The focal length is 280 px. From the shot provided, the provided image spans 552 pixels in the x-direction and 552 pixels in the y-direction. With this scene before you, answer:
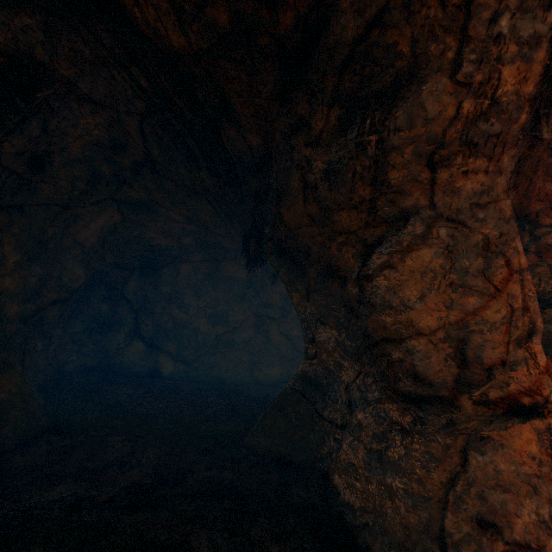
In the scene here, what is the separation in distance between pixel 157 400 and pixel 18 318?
3308 millimetres

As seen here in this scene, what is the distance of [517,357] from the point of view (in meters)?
2.55

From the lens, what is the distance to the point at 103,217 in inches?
256

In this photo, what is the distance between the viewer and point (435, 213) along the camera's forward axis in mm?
2814

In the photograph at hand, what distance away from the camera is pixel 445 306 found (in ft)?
8.86

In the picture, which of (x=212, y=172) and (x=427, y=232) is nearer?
(x=427, y=232)

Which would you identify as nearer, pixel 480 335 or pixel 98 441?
pixel 480 335

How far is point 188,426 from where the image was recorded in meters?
5.07

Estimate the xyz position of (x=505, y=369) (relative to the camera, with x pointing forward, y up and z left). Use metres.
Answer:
(2.54, -0.86, -2.12)

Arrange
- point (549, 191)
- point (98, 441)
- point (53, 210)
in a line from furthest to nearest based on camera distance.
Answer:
1. point (53, 210)
2. point (98, 441)
3. point (549, 191)

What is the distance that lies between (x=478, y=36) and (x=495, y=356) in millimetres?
2745

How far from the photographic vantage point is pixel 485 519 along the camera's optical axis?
2.16 m

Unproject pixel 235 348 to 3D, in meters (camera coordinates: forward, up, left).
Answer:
(9.92, -2.59, 1.44)

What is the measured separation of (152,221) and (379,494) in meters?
7.14

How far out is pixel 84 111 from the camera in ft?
13.7

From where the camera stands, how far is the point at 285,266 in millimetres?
5586

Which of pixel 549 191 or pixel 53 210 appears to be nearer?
pixel 549 191

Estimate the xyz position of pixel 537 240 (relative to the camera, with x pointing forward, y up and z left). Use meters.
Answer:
(3.82, 0.50, -3.62)

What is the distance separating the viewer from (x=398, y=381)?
2867 millimetres

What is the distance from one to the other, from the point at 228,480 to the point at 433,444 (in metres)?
2.35

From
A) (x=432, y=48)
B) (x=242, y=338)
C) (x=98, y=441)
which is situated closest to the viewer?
(x=432, y=48)

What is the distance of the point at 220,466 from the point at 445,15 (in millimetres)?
5364

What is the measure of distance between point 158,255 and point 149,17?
6.94m
